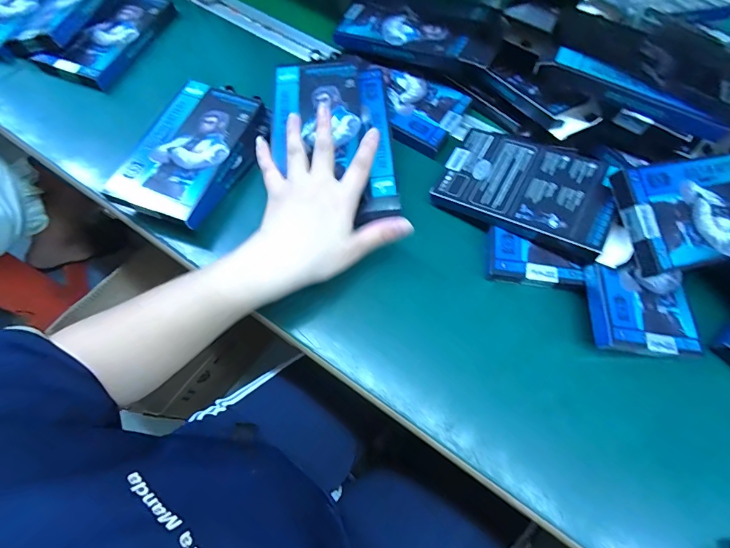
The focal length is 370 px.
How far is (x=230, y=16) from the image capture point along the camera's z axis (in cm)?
54.3

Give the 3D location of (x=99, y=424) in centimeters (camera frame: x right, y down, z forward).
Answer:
(-17.5, 9.9, 24.5)

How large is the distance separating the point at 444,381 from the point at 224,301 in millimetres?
204

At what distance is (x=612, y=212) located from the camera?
33.7 centimetres

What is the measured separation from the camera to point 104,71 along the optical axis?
0.46m

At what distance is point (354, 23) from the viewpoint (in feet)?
1.48

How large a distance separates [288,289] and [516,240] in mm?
226

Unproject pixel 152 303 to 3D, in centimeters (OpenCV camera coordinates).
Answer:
(-17.6, 2.5, 30.8)

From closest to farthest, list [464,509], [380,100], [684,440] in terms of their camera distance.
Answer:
[684,440]
[380,100]
[464,509]

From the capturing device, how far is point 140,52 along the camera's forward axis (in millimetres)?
480

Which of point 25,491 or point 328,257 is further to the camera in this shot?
point 328,257

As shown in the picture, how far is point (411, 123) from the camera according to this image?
42.6 cm

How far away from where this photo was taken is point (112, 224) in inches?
36.86

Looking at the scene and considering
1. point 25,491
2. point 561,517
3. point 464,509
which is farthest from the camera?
point 464,509

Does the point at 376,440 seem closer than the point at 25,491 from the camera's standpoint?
No

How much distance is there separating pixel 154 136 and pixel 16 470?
12.64 inches

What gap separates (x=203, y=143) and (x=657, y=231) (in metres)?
0.43

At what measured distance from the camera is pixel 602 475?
0.998ft

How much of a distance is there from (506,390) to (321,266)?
0.643ft

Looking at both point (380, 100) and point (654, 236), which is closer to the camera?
point (654, 236)

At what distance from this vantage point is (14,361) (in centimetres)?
24.6

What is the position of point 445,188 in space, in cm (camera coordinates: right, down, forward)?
(8.2, -8.7, 38.0)

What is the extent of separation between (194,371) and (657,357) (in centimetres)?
79.1
